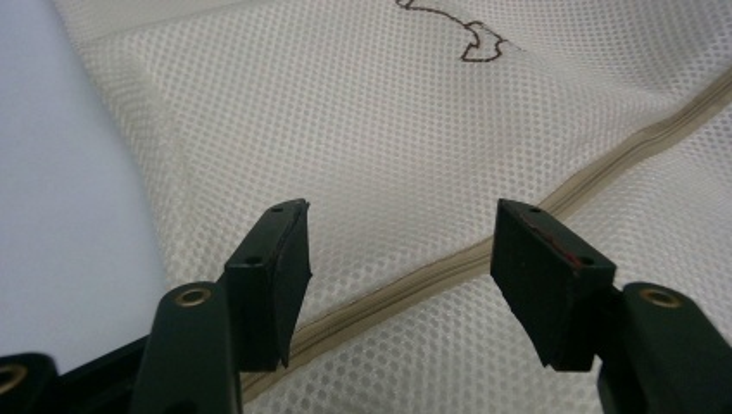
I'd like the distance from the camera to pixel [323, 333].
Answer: Close to 0.119 metres.
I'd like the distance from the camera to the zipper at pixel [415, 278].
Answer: Close to 0.146 metres.
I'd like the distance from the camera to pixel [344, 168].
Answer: Close to 0.176 metres.
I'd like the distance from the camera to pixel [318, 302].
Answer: Close to 0.123 metres.
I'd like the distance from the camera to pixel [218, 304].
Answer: Close to 0.065 metres.
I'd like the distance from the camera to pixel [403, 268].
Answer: Close to 0.147 metres.
